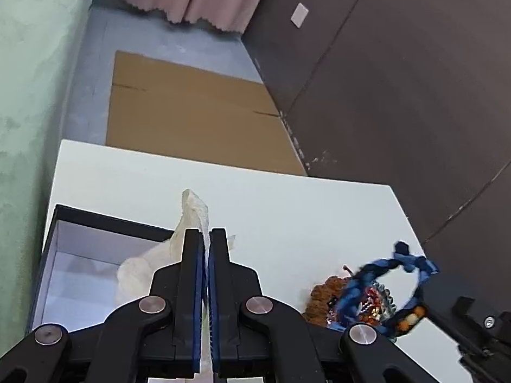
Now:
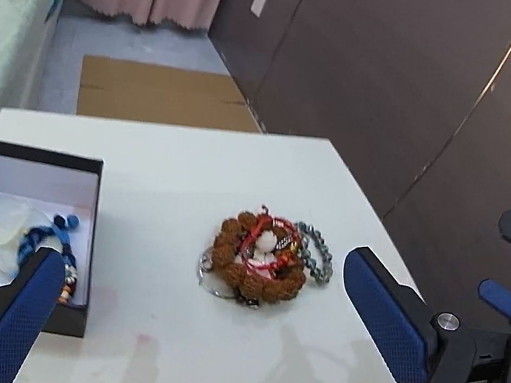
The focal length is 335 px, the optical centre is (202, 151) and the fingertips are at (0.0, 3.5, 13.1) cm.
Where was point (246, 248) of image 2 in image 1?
[335, 316]
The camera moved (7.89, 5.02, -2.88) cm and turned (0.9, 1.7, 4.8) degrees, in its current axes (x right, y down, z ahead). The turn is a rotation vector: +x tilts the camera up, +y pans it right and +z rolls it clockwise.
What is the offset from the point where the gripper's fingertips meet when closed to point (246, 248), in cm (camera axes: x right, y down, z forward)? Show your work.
Same point in image 1: (335, 316)
Lens distortion: too large to triangulate
Depth by eye ≈ 26.8 cm
Right of the camera ≈ 3.7 cm
Down from the camera ≈ 8.0 cm
Offset = (right, down, depth) − fingertips = (3.7, 8.0, 26.8) − (0.0, 3.5, 13.1) = (3.7, 4.5, 13.7) cm
Between the fingers? no
